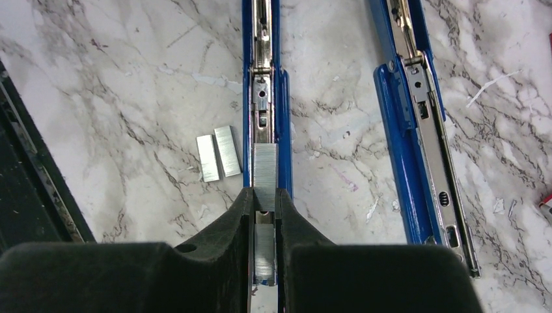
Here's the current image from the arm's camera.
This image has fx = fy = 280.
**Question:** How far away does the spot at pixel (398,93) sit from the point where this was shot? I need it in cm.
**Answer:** About 17.7cm from the camera.

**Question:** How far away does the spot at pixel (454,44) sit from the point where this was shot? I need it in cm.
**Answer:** About 19.3cm from the camera.

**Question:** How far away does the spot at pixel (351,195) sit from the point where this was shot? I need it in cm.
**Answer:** About 20.1cm from the camera.

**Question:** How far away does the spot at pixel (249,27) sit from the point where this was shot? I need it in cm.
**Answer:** About 18.1cm from the camera.

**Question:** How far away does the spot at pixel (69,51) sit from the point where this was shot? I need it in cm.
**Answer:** About 21.6cm from the camera.

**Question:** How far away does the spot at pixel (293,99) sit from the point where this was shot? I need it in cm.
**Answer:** About 20.3cm from the camera.

